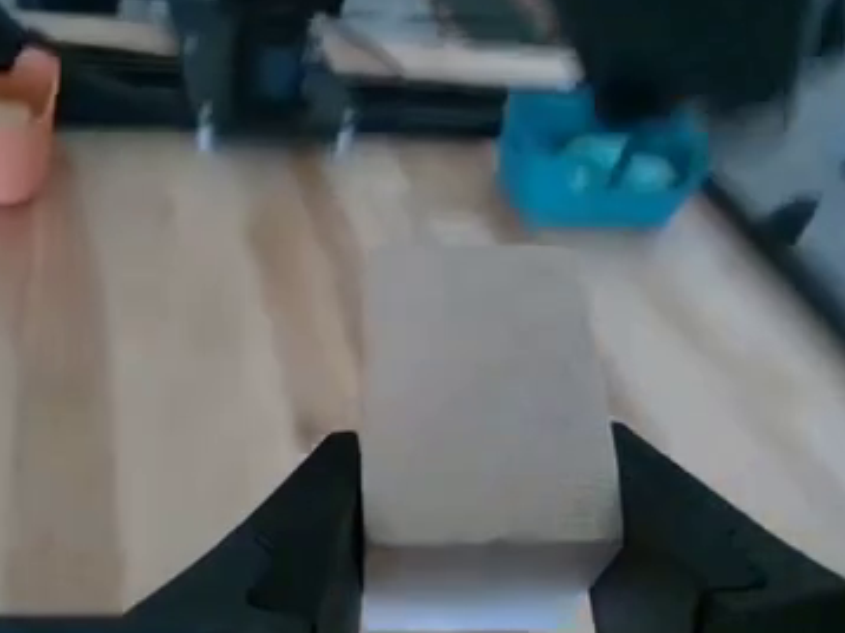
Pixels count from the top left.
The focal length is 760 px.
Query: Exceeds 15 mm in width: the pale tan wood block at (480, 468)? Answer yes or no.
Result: yes
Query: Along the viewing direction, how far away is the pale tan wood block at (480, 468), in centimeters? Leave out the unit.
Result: 8.7
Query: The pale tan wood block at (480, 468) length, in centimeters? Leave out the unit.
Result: 5.1
